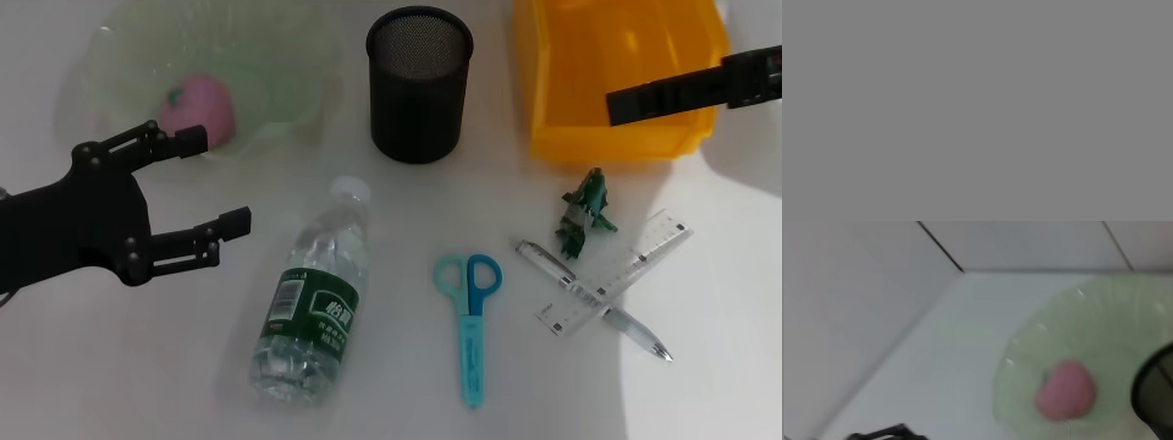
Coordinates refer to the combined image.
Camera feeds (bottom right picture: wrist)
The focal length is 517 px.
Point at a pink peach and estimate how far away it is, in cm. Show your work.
Position in the image: (1066, 391)
Endpoints: (1051, 420), (1084, 366)
Size in the image = √((1084 − 1051)² + (420 − 366)²) = 63 px
Actual size ≈ 6.6 cm
Distance from the camera = focal length × actual size ÷ size in the image = 517 × 6.6 ÷ 63 = 54.2 cm
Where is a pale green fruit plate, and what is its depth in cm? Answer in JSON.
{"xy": [1133, 316], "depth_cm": 57.7}
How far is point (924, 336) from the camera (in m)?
0.880
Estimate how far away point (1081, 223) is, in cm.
65.0
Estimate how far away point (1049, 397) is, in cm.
52.5
